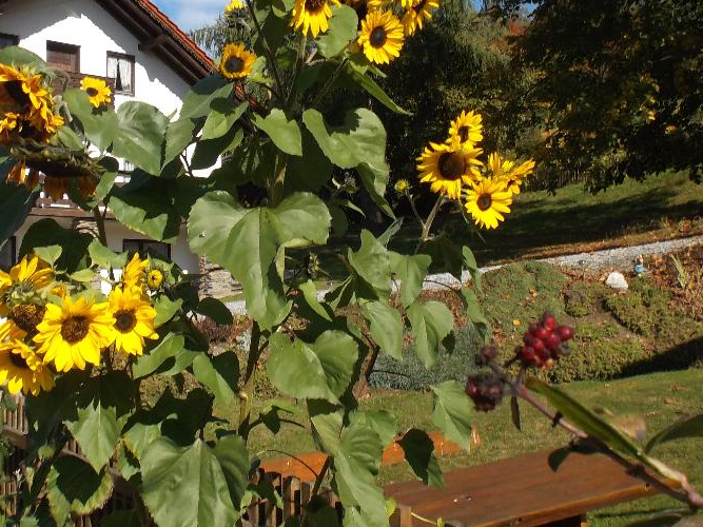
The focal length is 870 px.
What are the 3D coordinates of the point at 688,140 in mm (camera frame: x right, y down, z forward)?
(5883, -2171, 15871)

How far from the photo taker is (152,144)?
1.70 m

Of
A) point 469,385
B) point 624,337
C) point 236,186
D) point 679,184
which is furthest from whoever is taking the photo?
point 679,184

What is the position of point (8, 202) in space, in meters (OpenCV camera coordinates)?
(-0.69, -0.12, 1.69)

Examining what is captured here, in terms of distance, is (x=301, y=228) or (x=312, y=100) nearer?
(x=301, y=228)

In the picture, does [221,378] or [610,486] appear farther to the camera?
[610,486]

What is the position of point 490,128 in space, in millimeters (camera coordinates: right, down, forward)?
(2778, -2743, 17832)

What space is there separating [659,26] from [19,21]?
41.3ft

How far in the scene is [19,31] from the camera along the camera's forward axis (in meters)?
17.9

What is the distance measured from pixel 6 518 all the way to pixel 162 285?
7.08 ft

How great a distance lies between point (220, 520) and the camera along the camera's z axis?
152 centimetres

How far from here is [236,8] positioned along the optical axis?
1885mm

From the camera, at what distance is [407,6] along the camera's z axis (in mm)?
1792

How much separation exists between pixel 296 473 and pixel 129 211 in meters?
2.58

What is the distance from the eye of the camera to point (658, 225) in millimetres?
14118

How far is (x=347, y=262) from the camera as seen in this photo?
174 cm

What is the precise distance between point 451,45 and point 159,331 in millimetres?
20866

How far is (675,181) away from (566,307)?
11327 millimetres

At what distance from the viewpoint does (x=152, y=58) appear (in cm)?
1980

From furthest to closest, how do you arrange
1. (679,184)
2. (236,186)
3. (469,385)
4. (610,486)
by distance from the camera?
(679,184)
(610,486)
(236,186)
(469,385)

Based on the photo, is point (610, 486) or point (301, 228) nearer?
point (301, 228)

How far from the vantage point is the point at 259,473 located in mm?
2206

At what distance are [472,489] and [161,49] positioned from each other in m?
17.8
